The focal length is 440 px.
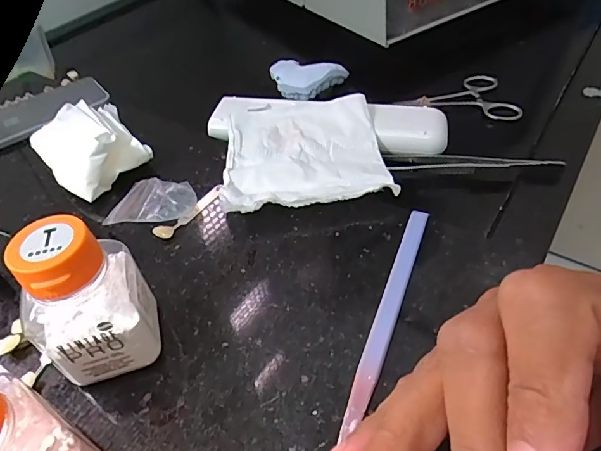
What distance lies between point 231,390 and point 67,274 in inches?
3.27

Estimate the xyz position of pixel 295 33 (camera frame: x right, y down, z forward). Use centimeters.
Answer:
(-0.6, -22.1, 50.9)

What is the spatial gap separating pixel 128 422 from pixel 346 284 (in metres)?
0.12

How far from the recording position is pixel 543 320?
9.8 cm

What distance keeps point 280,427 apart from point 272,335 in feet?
0.14

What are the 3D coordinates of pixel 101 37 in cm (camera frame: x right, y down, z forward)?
(-25.8, -24.4, 57.1)

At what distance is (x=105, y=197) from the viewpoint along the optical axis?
0.955 ft

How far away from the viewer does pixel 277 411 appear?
0.603ft

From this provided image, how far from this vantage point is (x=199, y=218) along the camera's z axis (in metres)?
0.27

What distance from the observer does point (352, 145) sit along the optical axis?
12.11 inches

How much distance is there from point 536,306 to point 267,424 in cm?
12.2

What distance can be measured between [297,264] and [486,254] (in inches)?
3.92

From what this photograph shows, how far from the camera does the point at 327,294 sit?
0.22m

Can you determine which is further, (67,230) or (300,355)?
(300,355)

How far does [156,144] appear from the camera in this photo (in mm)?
321

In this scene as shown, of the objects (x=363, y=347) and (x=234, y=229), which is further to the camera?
(x=234, y=229)

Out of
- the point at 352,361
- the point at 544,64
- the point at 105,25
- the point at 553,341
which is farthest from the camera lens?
the point at 105,25

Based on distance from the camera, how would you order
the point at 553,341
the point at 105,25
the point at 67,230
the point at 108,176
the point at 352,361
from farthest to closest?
the point at 105,25 → the point at 108,176 → the point at 352,361 → the point at 67,230 → the point at 553,341

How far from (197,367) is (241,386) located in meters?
0.02

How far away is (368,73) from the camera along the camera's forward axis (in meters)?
0.46

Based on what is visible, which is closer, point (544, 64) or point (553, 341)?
point (553, 341)

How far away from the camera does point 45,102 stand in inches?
15.06

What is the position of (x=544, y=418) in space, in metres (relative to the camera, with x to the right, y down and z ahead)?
(0.053, 0.042, 0.095)
